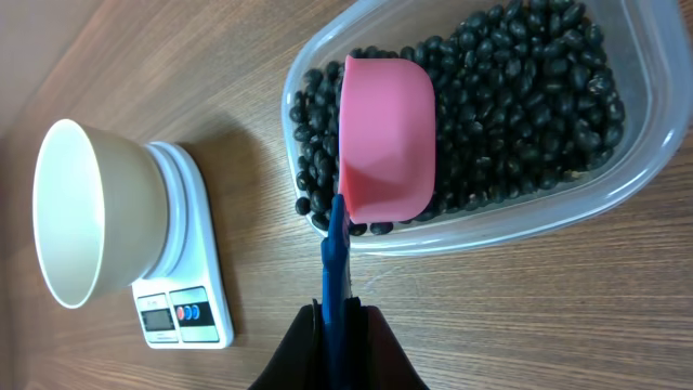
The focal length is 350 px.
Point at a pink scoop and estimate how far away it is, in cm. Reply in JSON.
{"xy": [388, 96], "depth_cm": 13.1}
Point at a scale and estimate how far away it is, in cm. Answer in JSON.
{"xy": [181, 307], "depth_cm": 35.2}
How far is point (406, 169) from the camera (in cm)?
13.0
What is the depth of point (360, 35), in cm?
17.5
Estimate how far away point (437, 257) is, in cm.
22.1
